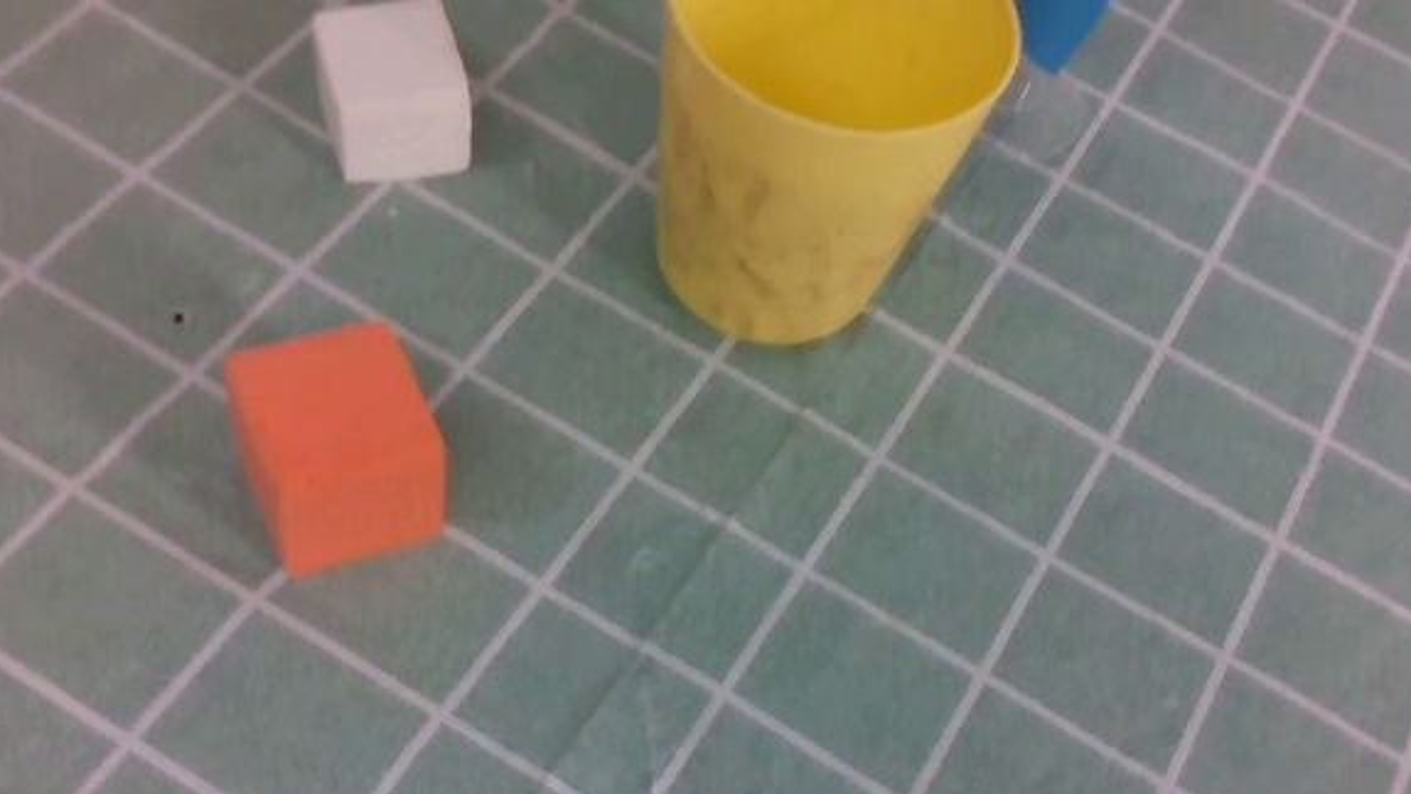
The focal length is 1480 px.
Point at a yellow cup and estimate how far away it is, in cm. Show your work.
Position in the image: (824, 161)
Opposite edges: (660, 173), (952, 173)
Size in the image = 952 - 660 = 292 px
Actual size ≈ 6.8 cm
Depth = focal length × actual size / size in the image = 1480 × 6.8 / 292 = 34.5 cm
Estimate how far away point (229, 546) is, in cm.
33.4
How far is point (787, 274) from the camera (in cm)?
35.7
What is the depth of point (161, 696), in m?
0.315
